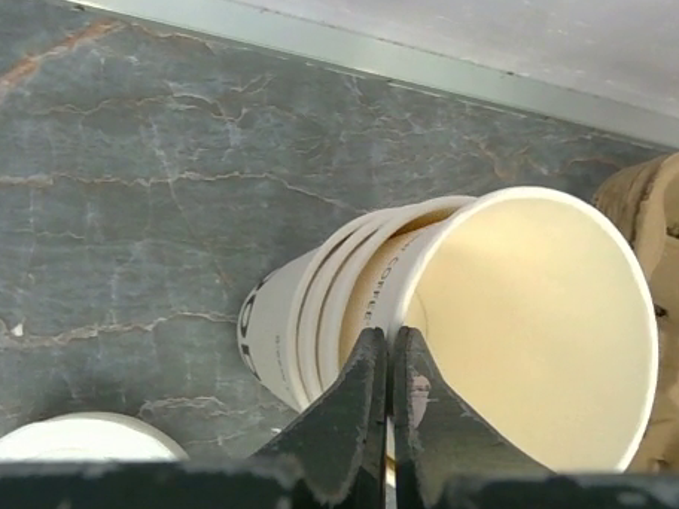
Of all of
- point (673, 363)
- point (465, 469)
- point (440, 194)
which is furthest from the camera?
point (440, 194)

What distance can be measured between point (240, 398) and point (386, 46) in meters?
0.202

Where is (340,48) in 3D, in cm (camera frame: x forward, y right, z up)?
(34.8, 0.1, 11.0)

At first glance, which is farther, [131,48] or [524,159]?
[524,159]

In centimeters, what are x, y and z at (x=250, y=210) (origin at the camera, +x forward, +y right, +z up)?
(32.4, -4.3, 2.2)

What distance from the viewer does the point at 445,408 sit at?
0.097 metres

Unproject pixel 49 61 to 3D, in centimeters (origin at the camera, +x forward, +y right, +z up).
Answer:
(31.0, -13.2, 8.9)

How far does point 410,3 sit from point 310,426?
11.30 inches

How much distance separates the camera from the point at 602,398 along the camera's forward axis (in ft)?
0.583

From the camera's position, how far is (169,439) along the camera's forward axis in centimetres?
27.8

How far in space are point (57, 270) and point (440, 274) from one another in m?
0.183

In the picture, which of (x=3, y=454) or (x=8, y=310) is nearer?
(x=3, y=454)

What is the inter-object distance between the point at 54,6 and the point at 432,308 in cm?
23.4

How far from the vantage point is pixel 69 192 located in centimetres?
30.5

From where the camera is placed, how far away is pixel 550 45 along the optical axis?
13.81 inches

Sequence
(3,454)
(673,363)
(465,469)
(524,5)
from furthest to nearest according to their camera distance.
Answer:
1. (524,5)
2. (673,363)
3. (3,454)
4. (465,469)

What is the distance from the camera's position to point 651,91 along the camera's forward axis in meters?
0.385

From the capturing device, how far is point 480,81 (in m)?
0.369

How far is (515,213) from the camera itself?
0.552ft

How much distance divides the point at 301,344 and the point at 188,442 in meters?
0.128

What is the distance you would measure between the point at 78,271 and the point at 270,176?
0.099 meters

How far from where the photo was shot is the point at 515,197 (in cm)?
15.6

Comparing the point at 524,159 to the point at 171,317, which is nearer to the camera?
the point at 171,317
